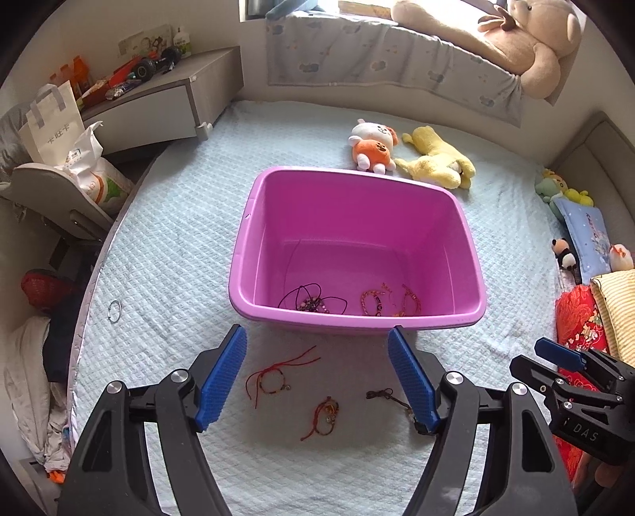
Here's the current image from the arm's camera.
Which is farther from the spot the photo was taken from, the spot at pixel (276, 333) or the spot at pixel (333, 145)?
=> the spot at pixel (333, 145)
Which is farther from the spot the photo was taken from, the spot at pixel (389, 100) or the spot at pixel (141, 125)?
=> the spot at pixel (389, 100)
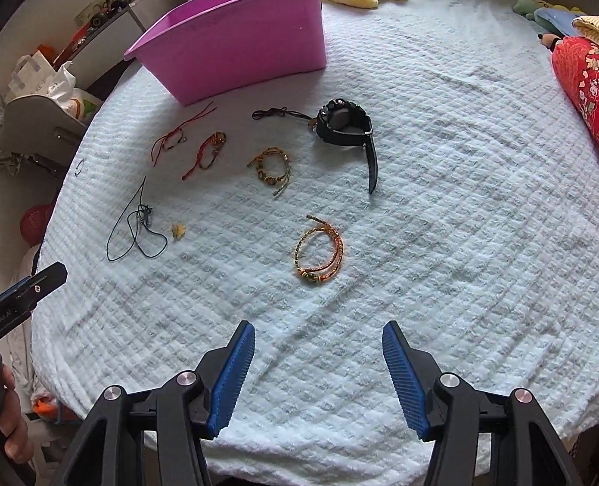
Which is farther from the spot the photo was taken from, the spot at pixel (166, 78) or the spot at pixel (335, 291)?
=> the spot at pixel (166, 78)
